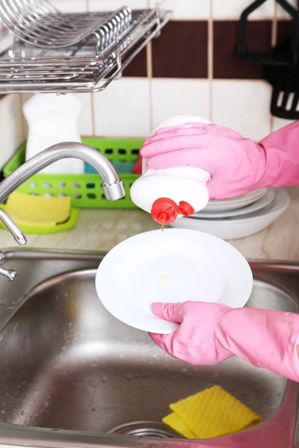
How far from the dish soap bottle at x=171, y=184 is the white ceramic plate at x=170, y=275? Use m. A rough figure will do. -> My estimate is 0.22 m.
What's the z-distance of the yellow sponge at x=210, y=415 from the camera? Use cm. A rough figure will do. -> 161 cm or so.
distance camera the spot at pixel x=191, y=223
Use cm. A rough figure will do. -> 178 cm from the camera.
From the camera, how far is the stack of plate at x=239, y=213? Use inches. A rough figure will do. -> 70 in.
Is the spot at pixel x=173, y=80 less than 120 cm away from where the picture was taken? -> No
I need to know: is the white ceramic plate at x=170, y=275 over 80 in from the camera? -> No
